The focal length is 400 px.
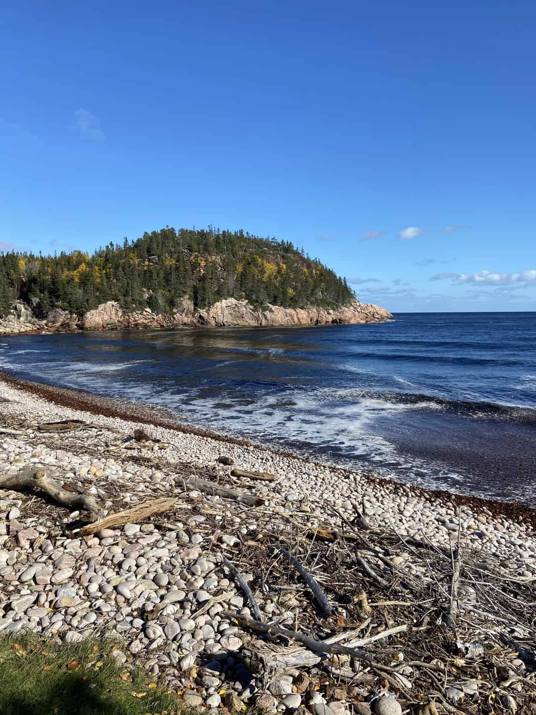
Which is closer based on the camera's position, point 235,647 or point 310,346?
point 235,647

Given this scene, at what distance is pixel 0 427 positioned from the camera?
1410cm

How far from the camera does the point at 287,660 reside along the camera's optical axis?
4.48m

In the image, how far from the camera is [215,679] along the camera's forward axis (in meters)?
4.29

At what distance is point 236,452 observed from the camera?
14.5m

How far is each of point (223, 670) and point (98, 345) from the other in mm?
58349

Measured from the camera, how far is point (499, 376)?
107 ft

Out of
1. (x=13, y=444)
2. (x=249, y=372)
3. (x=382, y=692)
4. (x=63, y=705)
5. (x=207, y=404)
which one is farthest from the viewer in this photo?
(x=249, y=372)

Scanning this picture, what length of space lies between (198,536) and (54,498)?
3.03 metres

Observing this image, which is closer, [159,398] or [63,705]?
[63,705]

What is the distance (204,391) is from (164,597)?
21.9 meters

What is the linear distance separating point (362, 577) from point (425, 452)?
10.6m

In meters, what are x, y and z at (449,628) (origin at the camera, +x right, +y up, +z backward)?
(2.39, -3.57, -5.23)

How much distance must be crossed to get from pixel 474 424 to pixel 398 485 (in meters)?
9.26

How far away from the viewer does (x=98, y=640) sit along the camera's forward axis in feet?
15.3

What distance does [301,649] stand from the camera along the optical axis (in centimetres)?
462

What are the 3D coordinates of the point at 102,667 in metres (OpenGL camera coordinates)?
(-1.76, -3.30, -4.23)

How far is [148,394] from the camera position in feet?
85.8

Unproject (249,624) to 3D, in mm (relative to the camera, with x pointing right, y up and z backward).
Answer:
(-238, -3358, -4996)

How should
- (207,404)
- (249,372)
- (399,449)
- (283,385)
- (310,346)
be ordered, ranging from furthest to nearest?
1. (310,346)
2. (249,372)
3. (283,385)
4. (207,404)
5. (399,449)

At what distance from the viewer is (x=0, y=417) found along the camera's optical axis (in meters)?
16.5

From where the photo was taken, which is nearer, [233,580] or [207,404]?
[233,580]

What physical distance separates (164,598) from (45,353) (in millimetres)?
50474
